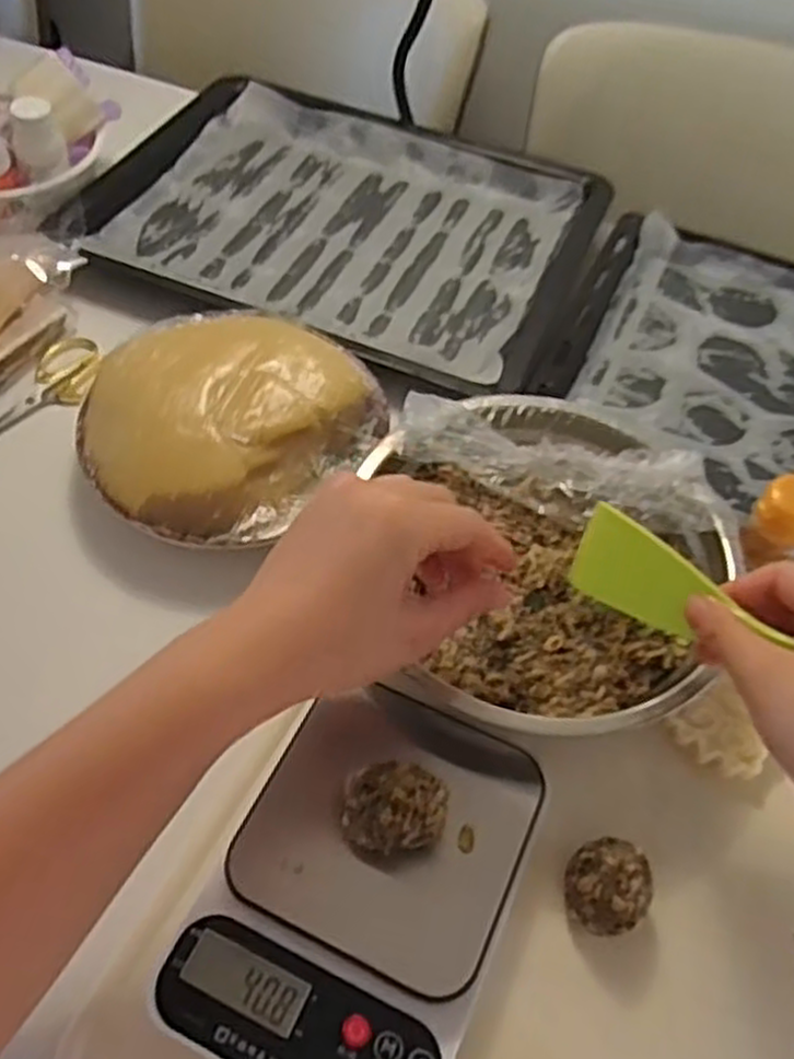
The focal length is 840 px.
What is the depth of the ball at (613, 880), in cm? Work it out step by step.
Endpoints: (608, 836), (608, 936)
True size ≈ 4.8 cm
Size in the image = 936 − 836 = 100 px
Depth = focal length × true size ÷ size in the image = 840 × 4.8 ÷ 100 = 40.3 cm
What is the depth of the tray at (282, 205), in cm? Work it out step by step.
Endpoints: (90, 184), (544, 355)
True size ≈ 41.2 cm
Size in the image = √((544 − 90)² + (355 − 184)²) = 485 px
Depth = focal length × true size ÷ size in the image = 840 × 41.2 ÷ 485 = 71.4 cm
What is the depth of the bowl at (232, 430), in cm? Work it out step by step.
Endpoints: (76, 430), (389, 430)
True size ≈ 20.4 cm
Size in the image = 389 − 76 = 313 px
Depth = focal length × true size ÷ size in the image = 840 × 20.4 ÷ 313 = 54.7 cm
